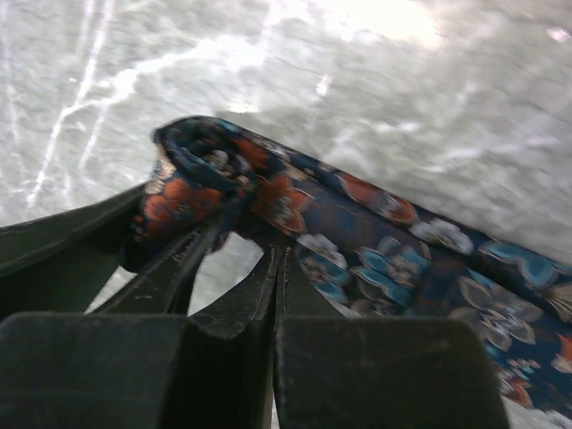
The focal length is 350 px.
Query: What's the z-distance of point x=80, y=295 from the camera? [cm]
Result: 13.2
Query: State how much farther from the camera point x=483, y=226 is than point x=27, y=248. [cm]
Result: 4.7
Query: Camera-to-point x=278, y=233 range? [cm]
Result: 17.8
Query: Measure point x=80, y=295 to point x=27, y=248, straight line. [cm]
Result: 3.9
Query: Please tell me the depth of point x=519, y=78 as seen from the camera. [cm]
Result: 12.6
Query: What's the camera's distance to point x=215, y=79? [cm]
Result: 17.8
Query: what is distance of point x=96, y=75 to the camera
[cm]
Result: 21.2
